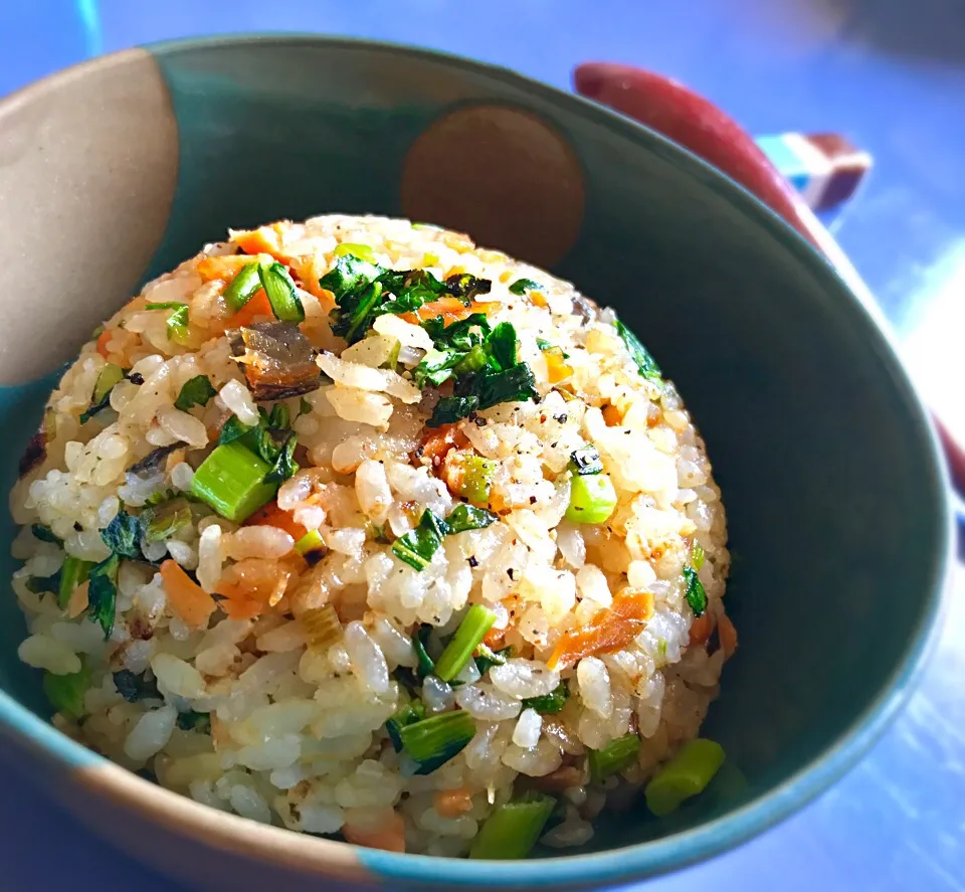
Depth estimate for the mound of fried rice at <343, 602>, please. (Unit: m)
Maybe 0.188 m.

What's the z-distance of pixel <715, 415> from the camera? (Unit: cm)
It's about 24.7 cm away.

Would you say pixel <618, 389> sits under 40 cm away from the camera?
Yes

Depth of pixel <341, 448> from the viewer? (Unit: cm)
I'd say 19.3 cm.

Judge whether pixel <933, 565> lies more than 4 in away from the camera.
Yes

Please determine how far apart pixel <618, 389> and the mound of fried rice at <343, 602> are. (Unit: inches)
Straight line: 2.2 in.

